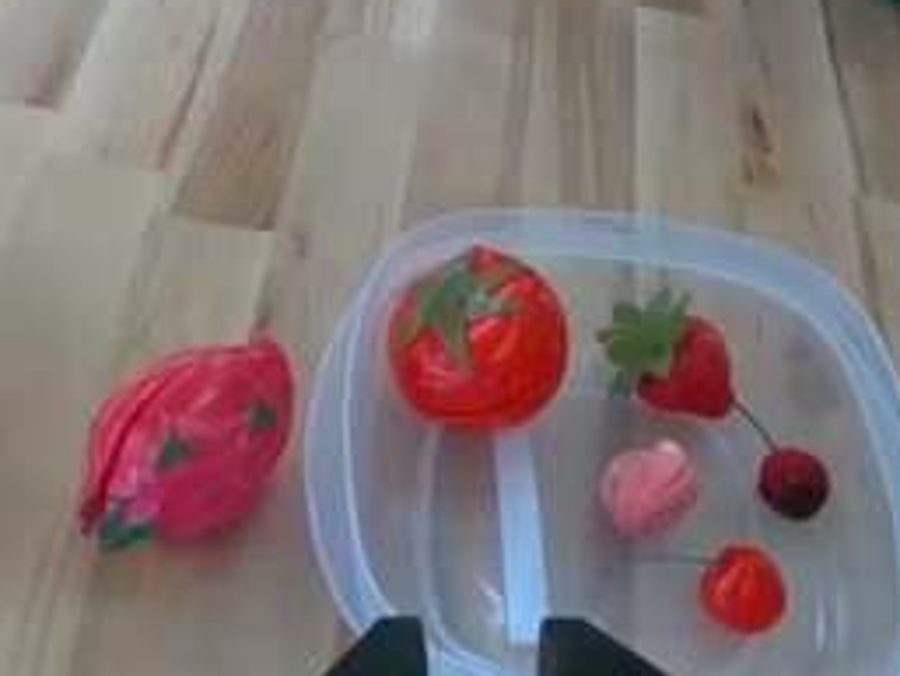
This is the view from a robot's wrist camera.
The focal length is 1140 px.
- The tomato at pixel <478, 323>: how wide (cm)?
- Approximately 4.7cm.
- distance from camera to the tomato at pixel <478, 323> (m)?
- Approximately 0.304m.
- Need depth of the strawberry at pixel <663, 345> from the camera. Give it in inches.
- Approximately 13.8in.
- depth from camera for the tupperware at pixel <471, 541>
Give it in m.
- Approximately 0.344m.
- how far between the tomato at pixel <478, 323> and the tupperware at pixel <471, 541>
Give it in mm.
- Approximately 72mm.
